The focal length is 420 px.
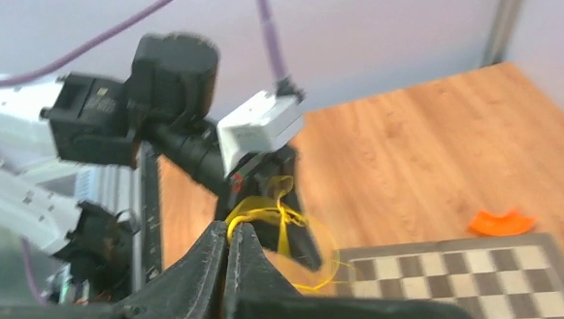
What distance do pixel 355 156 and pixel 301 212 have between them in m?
0.374

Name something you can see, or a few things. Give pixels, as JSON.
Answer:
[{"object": "yellow cable", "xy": [277, 211]}]

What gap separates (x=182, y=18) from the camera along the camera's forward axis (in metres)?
0.683

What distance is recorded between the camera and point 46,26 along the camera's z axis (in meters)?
0.637

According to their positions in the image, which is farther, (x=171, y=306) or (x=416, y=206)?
(x=416, y=206)

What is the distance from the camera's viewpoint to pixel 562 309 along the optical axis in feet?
1.666

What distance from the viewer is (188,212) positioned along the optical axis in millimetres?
698

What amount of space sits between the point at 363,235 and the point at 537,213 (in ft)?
0.803

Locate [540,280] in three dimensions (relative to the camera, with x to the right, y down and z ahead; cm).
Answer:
(31.6, 15.0, 53.4)

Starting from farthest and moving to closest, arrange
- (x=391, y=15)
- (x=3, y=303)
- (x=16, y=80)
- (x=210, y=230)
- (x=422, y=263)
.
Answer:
1. (x=391, y=15)
2. (x=3, y=303)
3. (x=422, y=263)
4. (x=16, y=80)
5. (x=210, y=230)

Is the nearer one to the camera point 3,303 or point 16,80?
point 16,80

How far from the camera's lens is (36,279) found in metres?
0.635

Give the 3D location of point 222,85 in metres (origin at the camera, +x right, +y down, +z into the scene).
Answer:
(-0.113, -0.139, 0.788)

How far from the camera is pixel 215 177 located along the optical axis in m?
0.364

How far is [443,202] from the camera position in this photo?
655 millimetres

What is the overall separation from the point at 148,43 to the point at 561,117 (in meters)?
0.703

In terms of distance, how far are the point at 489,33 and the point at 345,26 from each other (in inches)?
11.64

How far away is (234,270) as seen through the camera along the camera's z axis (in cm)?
9.5
